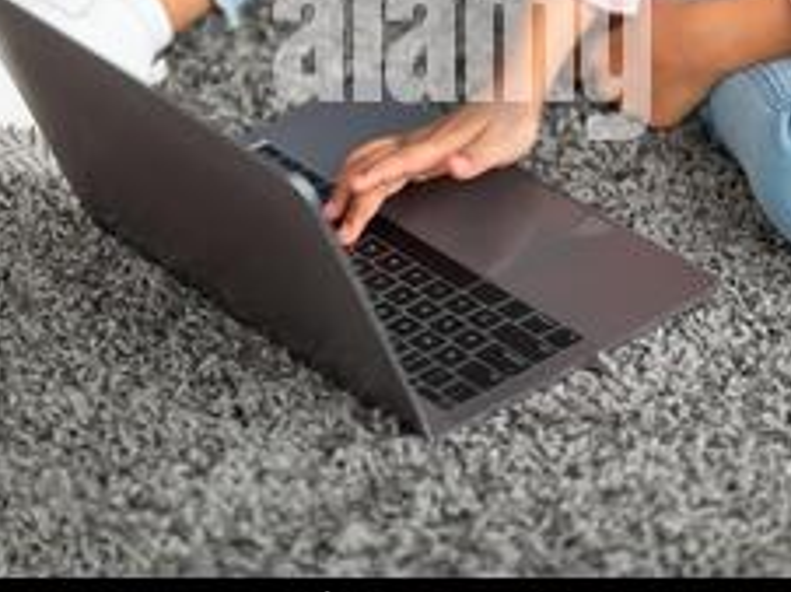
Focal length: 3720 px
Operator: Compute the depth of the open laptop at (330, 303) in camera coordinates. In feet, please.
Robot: Approximately 7.0 feet.
